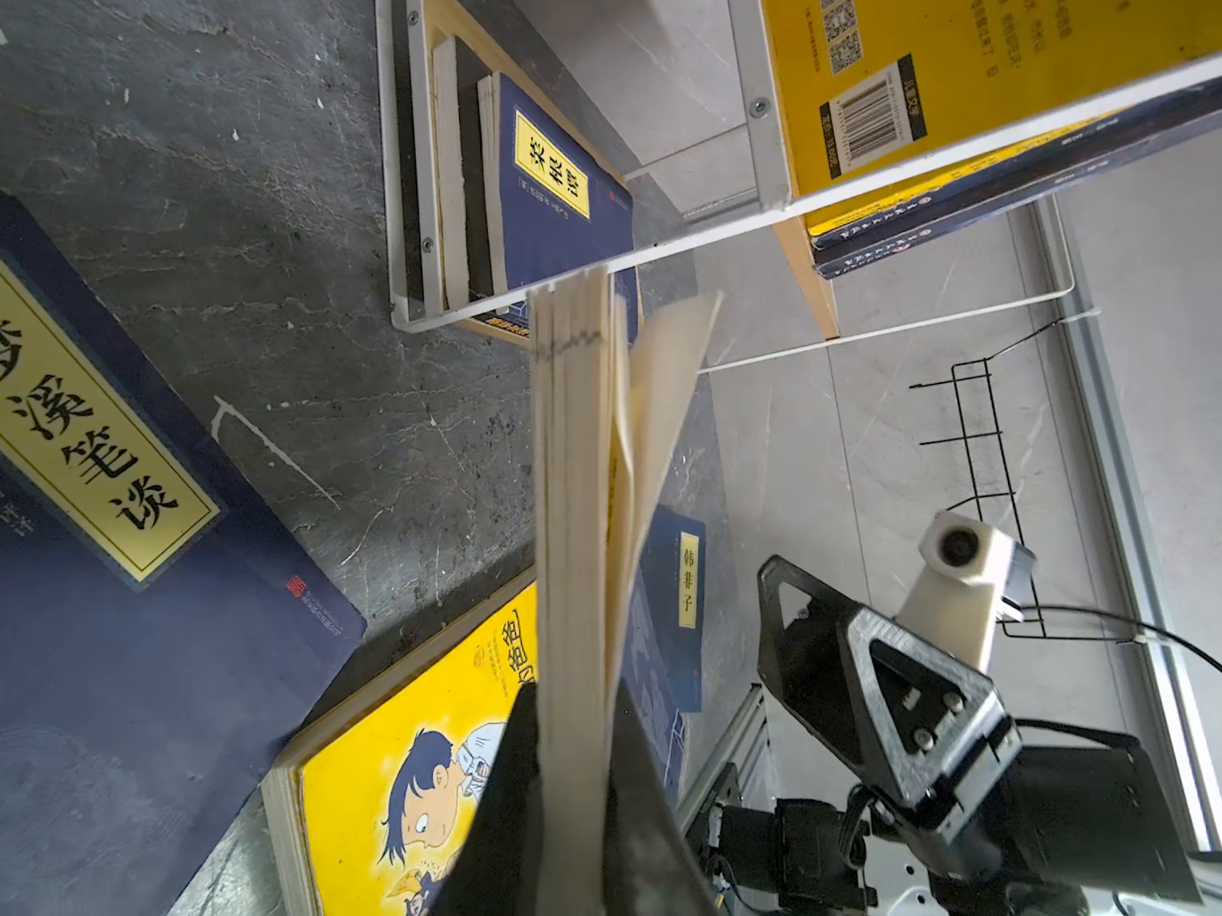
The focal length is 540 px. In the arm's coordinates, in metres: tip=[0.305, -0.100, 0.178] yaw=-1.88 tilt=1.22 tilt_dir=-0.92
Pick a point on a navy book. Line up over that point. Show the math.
Navy book: at (82, 633)
Spot straight below the gripper: (149, 698)
Error right in the image ≈ -0.023 m
Error up in the image ≈ 0.017 m
Image right, in the arm's axes = (cos(yaw), sin(yaw)) = (cos(-1.88), sin(-1.88)) = (-0.304, -0.953)
Image up, in the arm's axes = (-sin(yaw), cos(yaw)) = (0.953, -0.304)
Move = error right × image right + error up × image up = -0.023 × (-0.304, -0.953) + 0.017 × (0.953, -0.304) = (0.023, 0.017) m
New position = tip + move = (0.305, -0.100) + (0.023, 0.017) = (0.328, -0.083) m
Length of the move = √(0.023² + 0.017²) = 0.029 m
Already lined up (within 0.02 m)? 0.029 ≥ 0.02, so no
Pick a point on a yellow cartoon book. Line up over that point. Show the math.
Yellow cartoon book: at (376, 780)
Spot straight below the gripper: (149, 698)
Error right in the image ≈ 0.090 m
Error up in the image ≈ -0.033 m
Image right, in the arm's axes = (cos(yaw), sin(yaw)) = (cos(-1.88), sin(-1.88)) = (-0.304, -0.953)
Image up, in the arm's axes = (-sin(yaw), cos(yaw)) = (0.953, -0.304)
Move = error right × image right + error up × image up = 0.090 × (-0.304, -0.953) + (-0.033) × (0.953, -0.304) = (-0.059, -0.076) m
New position = tip + move = (0.305, -0.100) + (-0.059, -0.076) = (0.246, -0.176) m
Length of the move = √((-0.059)² + (-0.076)²) = 0.096 m
Already lined up (within 0.02 m)? 0.096 ≥ 0.02, so no
